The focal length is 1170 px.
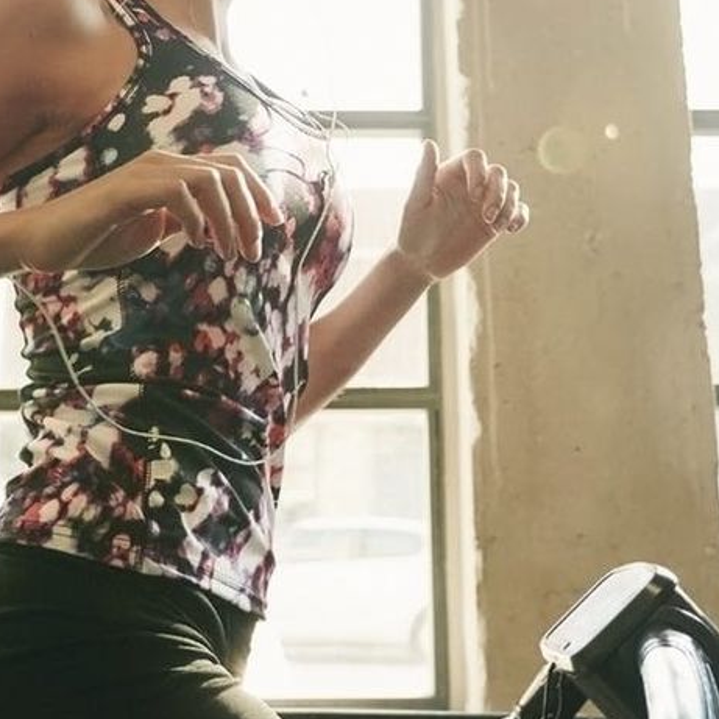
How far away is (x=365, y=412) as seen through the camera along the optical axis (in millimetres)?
1966

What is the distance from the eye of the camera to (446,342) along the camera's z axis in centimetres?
193

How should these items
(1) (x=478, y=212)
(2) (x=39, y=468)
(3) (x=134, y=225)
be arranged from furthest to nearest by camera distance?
(1) (x=478, y=212) → (2) (x=39, y=468) → (3) (x=134, y=225)

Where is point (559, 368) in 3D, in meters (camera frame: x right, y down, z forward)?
(0.29, 0.01, 1.67)

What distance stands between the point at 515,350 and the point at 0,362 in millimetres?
883

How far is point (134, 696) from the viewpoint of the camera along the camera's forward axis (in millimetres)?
760

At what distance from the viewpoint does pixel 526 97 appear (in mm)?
1722

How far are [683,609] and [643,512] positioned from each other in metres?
0.78

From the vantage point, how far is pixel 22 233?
2.36ft

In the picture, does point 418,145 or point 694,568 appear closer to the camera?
point 694,568

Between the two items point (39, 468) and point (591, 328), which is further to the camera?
point (591, 328)

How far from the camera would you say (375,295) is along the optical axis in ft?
3.96

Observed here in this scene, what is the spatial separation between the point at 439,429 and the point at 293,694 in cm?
47

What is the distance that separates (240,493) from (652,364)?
0.94 m

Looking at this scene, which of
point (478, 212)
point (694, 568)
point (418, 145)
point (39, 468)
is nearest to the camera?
point (39, 468)

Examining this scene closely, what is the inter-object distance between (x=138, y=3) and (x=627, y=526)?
103cm

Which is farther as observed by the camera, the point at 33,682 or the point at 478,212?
the point at 478,212

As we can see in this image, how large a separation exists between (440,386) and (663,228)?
1.55 ft

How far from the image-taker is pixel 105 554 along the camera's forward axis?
80 cm

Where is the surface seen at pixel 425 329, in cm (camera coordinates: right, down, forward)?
(11, -5, 198)

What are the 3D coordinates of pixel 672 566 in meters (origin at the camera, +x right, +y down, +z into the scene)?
(0.43, 0.28, 1.61)

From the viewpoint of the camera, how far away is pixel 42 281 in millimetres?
894

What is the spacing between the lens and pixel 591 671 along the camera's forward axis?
2.95 feet
